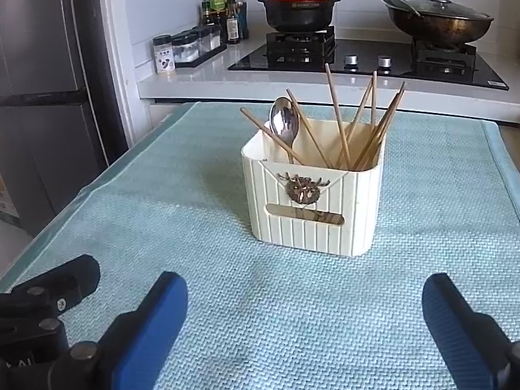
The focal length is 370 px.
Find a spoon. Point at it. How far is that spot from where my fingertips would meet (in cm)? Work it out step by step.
Where the fingertips would meet: pixel (306, 275), depth ≈ 12.9 cm
Spoon: pixel (284, 119), depth ≈ 49.2 cm
Forward = object depth - fingertip depth = 49.2 - 12.9 = 36.3 cm
Right of the fingertips ≈ -2.7 cm
Down from the fingertips ≈ -11.2 cm
Distance = √(forward² + right² + down²) = √(36.3² + (-2.7)² + (-11.2)²) = 38.1 cm
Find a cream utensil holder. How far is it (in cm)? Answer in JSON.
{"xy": [316, 208], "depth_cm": 41.6}
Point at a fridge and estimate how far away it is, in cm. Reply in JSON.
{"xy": [33, 54], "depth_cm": 90.3}
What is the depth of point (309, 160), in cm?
50.2
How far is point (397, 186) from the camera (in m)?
0.574
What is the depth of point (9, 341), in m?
0.078
